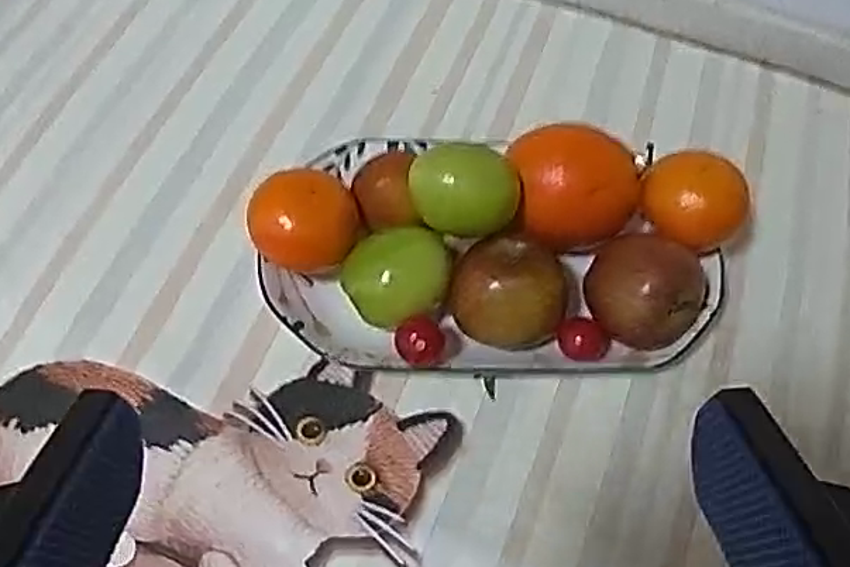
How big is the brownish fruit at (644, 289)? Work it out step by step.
Physical span: about 6.2 cm
Edges: (617, 340), (670, 241)
Span in pixels = sqrt((670 - 617)^2 + (340 - 241)^2) = 112 px
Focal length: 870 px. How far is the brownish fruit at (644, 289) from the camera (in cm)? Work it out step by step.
Depth = focal length * physical span / span in pixels = 870 * 6.2 / 112 = 48.2 cm
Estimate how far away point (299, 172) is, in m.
0.49
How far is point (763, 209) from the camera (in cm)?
56.5
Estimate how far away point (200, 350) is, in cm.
49.1
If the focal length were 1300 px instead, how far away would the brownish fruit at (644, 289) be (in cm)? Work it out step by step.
Depth = focal length * physical span / span in pixels = 1300 * 6.2 / 112 = 72.0 cm
